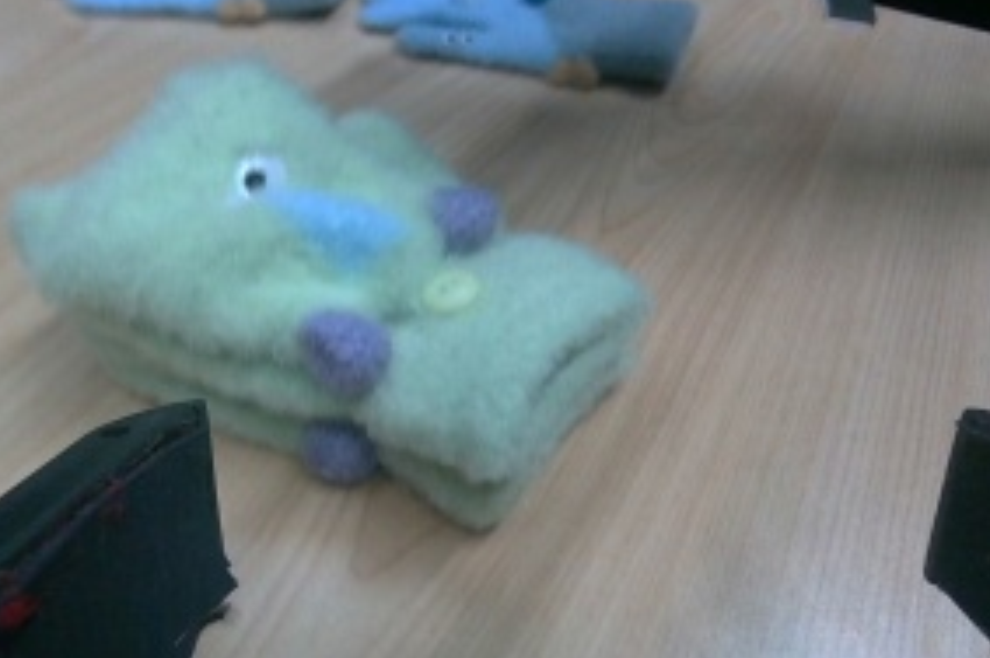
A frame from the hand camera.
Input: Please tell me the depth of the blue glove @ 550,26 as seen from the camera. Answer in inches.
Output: 11.3 inches
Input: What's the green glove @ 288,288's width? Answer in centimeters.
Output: 10.4 centimeters
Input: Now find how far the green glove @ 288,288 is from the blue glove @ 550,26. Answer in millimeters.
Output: 201 millimeters
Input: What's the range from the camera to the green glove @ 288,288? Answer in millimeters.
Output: 141 millimeters
